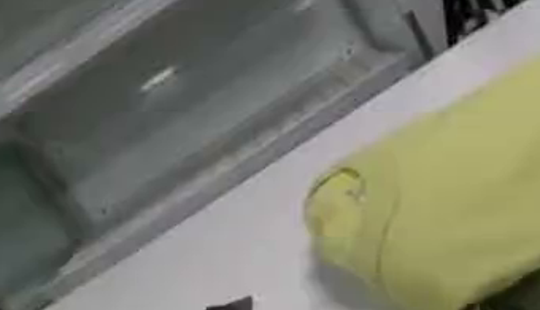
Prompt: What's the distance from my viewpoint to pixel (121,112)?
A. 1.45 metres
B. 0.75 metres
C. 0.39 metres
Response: A

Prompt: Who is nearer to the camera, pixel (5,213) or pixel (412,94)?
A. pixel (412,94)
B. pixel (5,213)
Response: A

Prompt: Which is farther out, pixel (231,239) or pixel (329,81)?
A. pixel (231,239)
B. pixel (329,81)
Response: B

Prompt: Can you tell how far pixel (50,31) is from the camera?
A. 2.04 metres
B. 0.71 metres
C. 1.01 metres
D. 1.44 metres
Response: D

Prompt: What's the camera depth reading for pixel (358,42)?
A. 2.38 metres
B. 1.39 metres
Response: B

